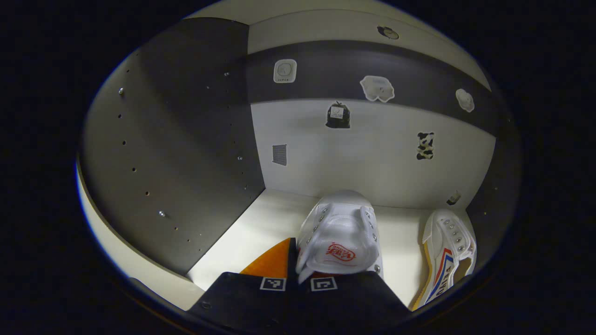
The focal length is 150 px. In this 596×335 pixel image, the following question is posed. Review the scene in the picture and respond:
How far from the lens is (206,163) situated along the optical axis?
17.2 centimetres

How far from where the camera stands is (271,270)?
0.078 meters

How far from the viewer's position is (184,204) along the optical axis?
14.0 cm

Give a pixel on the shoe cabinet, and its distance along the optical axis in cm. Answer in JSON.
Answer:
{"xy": [186, 154], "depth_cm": 14.0}

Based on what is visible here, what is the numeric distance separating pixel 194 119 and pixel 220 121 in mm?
46

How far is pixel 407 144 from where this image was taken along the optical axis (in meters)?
0.178

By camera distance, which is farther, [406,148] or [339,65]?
[406,148]

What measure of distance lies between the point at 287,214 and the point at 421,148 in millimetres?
264

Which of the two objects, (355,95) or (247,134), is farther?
(247,134)

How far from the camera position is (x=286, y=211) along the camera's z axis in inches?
10.56

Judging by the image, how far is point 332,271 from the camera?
0.250 ft

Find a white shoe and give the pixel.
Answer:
(340, 237)

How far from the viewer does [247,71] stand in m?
0.194

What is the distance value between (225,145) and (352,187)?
8.93 inches

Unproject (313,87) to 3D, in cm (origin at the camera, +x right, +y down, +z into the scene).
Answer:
(2.3, -13.4, 18.4)

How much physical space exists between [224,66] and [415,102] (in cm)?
28.2

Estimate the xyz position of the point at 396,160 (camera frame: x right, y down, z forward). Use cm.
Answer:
(15.7, -1.6, 19.9)

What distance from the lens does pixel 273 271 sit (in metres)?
0.076

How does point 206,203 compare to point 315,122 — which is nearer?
point 206,203
